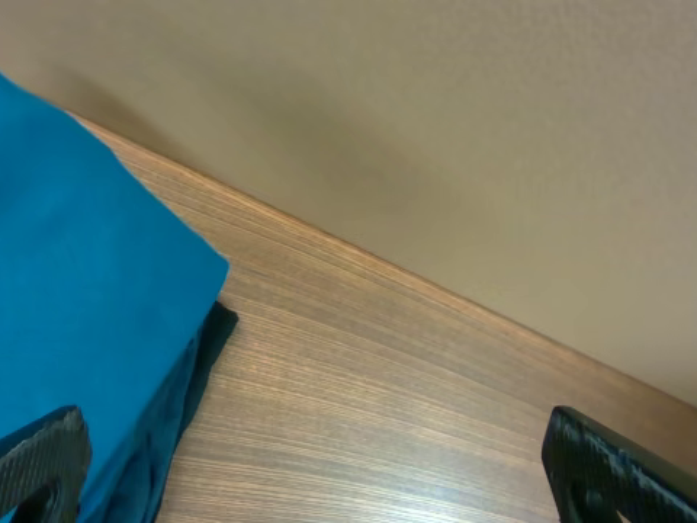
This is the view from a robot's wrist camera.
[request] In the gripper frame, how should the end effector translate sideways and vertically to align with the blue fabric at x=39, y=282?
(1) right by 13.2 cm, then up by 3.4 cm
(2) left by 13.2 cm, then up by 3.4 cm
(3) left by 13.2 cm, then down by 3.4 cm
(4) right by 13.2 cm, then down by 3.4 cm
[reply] (3) left by 13.2 cm, then down by 3.4 cm
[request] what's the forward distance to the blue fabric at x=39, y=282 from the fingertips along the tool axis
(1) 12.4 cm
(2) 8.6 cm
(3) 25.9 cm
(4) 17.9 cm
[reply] (1) 12.4 cm
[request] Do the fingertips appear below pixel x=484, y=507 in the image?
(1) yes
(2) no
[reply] (2) no
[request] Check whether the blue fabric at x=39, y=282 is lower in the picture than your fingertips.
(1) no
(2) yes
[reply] (1) no
